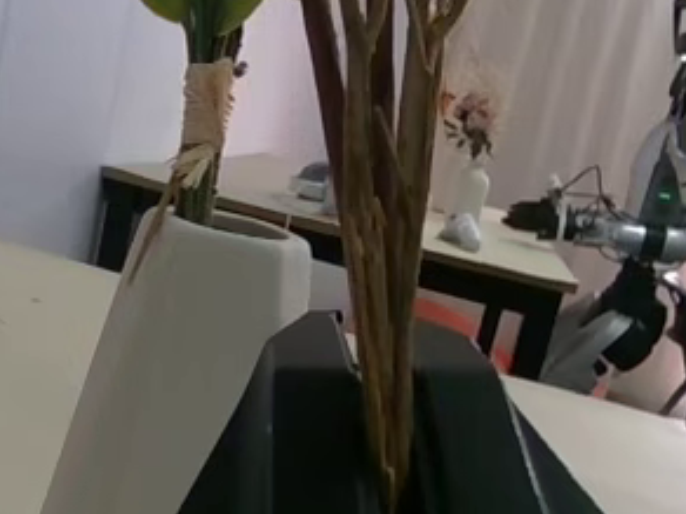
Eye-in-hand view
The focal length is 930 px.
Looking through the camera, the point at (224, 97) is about 22 centimeters away.
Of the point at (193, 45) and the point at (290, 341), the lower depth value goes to the point at (290, 341).
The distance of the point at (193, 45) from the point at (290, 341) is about 16 centimeters.
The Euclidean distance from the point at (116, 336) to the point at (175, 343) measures 2 centimeters.
